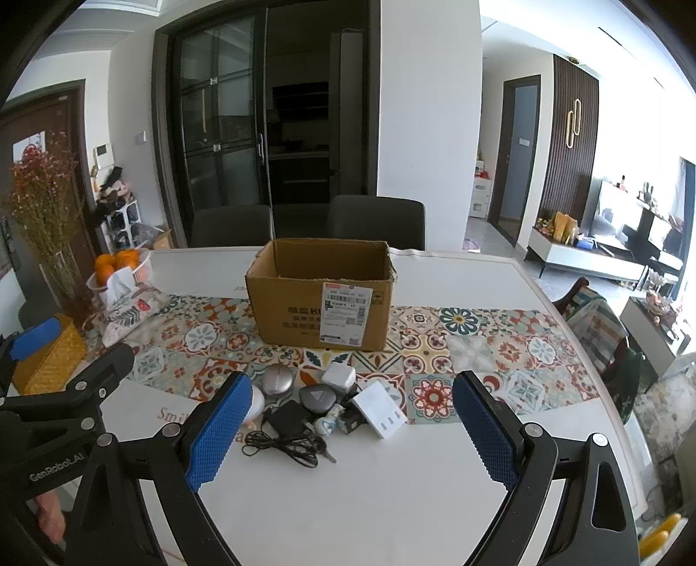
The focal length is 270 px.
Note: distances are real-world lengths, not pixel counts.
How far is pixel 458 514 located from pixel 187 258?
101.4cm

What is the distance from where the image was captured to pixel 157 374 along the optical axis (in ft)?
1.377

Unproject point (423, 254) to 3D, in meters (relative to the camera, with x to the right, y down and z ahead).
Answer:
(0.228, -0.143, 0.826)

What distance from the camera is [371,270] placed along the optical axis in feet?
1.807

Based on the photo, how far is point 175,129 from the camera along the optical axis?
135.6 cm

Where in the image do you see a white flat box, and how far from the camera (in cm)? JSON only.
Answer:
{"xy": [379, 411], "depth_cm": 35.8}

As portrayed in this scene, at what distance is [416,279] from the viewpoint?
70.7cm

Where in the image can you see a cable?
(289, 420)

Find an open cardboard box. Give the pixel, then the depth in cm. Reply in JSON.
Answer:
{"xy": [322, 291], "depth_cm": 41.6}

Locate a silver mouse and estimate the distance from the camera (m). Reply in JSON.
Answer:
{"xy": [277, 380], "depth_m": 0.403}

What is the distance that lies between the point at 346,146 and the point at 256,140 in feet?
1.983

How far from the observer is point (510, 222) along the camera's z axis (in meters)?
3.358

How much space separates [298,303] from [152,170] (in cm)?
201.3

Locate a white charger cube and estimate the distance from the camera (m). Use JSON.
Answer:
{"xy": [338, 375], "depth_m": 0.414}

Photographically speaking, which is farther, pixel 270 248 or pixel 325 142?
pixel 325 142

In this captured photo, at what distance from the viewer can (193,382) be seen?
16.35 inches

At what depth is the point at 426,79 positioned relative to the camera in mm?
1105

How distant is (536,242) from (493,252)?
0.531 meters

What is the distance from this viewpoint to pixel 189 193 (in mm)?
1676

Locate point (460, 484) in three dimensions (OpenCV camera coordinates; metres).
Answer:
(0.151, 0.254, 0.284)

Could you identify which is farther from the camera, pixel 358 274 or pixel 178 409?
pixel 358 274

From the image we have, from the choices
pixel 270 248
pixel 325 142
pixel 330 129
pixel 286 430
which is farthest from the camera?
pixel 325 142
